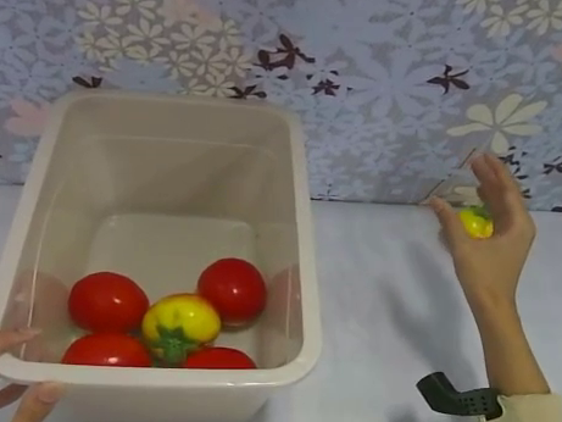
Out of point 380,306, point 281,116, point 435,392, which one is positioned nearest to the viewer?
point 435,392

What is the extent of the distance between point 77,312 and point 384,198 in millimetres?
404

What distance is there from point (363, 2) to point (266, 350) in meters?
0.349

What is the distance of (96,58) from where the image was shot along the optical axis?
534mm

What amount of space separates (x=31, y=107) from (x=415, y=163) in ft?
1.347

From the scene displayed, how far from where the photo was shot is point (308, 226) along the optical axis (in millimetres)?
478

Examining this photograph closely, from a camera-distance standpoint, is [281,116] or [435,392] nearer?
[435,392]

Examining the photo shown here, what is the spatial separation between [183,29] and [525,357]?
0.409 metres

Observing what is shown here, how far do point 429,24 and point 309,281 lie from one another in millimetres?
244

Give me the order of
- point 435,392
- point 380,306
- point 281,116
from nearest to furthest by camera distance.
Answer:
point 435,392
point 281,116
point 380,306

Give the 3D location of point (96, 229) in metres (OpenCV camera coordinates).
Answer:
(-0.208, 0.024, 0.660)

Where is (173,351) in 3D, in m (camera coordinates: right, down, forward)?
(-0.097, 0.140, 0.520)

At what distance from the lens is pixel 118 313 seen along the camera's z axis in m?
0.536

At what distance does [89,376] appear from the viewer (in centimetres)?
37.5

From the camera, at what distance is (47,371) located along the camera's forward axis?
1.207 ft

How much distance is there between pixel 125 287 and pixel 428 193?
1.308ft

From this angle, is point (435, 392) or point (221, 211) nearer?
point (435, 392)

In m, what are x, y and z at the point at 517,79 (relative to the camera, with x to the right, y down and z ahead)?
(0.215, -0.131, 0.550)

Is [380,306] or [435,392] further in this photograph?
[380,306]

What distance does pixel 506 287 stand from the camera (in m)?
0.499

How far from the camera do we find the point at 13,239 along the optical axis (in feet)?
1.409

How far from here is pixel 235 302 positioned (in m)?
0.568

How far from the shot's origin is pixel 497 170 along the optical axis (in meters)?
0.520
